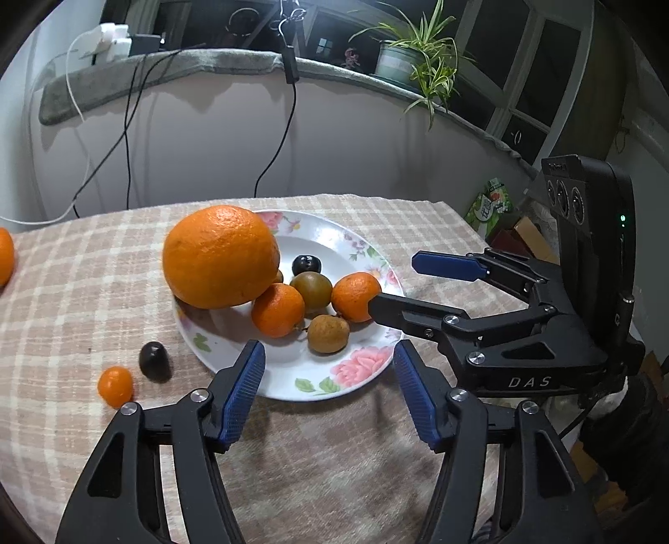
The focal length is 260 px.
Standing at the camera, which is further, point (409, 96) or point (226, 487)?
point (409, 96)

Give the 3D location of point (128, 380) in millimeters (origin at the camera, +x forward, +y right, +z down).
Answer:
(117, -128, 65)

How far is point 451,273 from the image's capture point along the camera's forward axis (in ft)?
0.62

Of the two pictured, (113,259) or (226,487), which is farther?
(113,259)

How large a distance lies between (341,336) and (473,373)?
0.10m

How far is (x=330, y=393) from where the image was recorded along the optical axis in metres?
0.14

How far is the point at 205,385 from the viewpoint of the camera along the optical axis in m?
0.15

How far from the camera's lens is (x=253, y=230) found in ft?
0.43

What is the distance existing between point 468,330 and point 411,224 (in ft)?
0.99

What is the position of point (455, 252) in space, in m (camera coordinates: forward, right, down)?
(0.362, 0.193, -0.041)

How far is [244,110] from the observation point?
0.35m

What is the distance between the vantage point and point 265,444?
0.13 m

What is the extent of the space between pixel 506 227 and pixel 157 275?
94.0cm

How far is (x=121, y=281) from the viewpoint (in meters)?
0.17

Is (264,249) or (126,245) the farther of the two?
(126,245)

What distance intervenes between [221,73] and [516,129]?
2145mm

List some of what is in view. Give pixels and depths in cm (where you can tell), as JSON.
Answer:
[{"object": "dark fruit", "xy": [155, 360], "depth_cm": 12.9}, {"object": "floral white plate", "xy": [368, 368], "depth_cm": 15.5}, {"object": "dark plum", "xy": [306, 265], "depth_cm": 21.5}, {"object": "brown longan-like fruit", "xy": [328, 333], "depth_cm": 16.9}, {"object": "small kumquat", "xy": [115, 385]}, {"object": "greenish fruit", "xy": [312, 289], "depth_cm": 18.8}]

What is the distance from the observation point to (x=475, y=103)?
1.29 meters
